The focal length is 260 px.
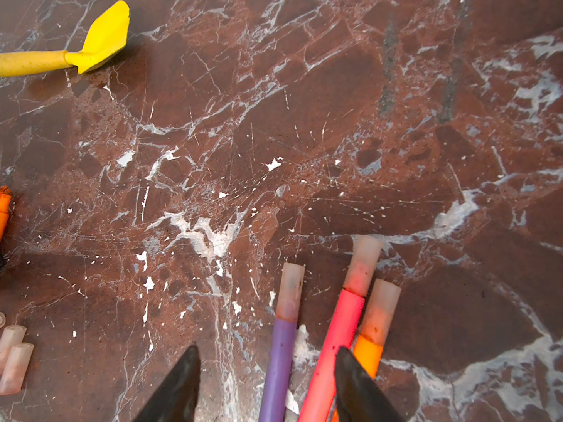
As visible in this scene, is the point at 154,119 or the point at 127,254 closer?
the point at 127,254

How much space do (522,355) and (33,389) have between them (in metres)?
0.368

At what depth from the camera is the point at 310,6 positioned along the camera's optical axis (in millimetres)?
252

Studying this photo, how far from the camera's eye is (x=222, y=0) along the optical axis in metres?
0.280

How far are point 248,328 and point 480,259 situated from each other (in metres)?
0.159

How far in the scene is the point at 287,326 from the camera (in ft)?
0.570

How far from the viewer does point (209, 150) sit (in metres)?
0.236

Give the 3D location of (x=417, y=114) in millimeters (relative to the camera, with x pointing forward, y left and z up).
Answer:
(204, -102, 68)

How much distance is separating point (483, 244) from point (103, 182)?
0.324 m

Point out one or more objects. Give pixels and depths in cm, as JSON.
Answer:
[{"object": "tabletop", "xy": [303, 137], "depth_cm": 22.0}]

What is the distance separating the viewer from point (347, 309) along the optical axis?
0.168m

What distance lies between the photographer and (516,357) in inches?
6.21

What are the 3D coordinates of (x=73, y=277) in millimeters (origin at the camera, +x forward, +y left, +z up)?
(235, 198, -60)

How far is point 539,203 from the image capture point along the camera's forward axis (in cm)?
17.4

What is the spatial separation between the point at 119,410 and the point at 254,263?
0.151 m

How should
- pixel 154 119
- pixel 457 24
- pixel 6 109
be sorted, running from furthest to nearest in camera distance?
pixel 6 109
pixel 154 119
pixel 457 24

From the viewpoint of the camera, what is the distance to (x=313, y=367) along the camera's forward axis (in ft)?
0.575

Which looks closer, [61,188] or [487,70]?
[487,70]
